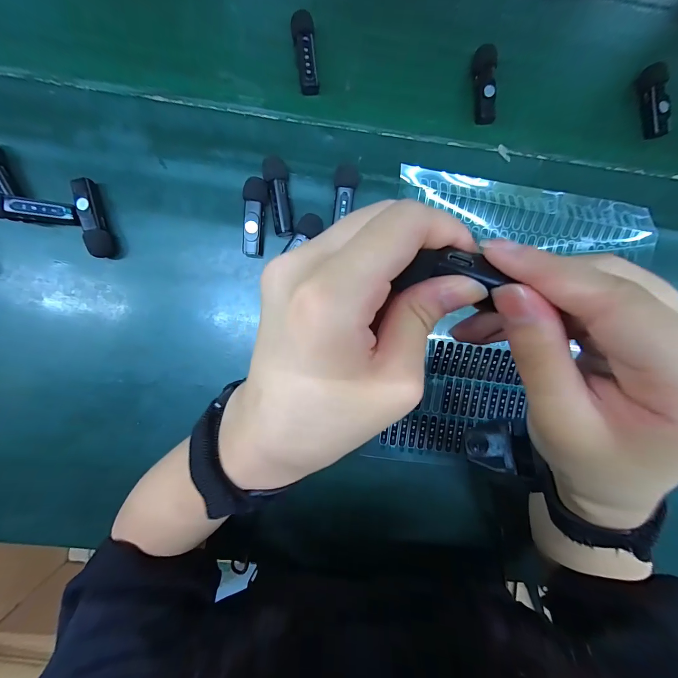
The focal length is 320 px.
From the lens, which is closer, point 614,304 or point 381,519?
point 614,304

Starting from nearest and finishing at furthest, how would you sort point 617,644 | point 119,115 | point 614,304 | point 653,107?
point 614,304 < point 617,644 < point 119,115 < point 653,107

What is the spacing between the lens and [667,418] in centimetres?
8.8

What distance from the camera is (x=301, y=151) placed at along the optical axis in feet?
0.930

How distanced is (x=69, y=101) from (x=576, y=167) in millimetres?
456

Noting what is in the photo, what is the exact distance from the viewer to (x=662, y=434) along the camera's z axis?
0.090 metres

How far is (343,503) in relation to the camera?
0.331m

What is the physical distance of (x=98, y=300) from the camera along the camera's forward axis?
0.287 meters

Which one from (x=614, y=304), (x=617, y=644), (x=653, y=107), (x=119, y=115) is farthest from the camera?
(x=653, y=107)

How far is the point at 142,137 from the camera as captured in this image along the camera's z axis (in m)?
0.276

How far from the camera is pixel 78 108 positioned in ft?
0.890

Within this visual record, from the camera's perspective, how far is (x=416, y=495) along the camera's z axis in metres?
0.318

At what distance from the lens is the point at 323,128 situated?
11.54 inches

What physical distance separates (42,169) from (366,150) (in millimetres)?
282

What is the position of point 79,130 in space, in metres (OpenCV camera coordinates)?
(-0.220, -0.177, 0.274)

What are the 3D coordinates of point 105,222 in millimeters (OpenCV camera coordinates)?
(-199, -99, 275)

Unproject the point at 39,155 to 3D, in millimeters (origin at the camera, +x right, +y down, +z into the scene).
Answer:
(-259, -159, 280)

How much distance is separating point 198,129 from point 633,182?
16.31 inches

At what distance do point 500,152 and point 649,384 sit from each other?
0.931 feet

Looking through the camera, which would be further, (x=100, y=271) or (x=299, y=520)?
(x=299, y=520)

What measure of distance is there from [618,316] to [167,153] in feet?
1.086

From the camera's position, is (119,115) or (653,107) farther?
(653,107)

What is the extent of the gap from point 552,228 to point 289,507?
36.2 cm
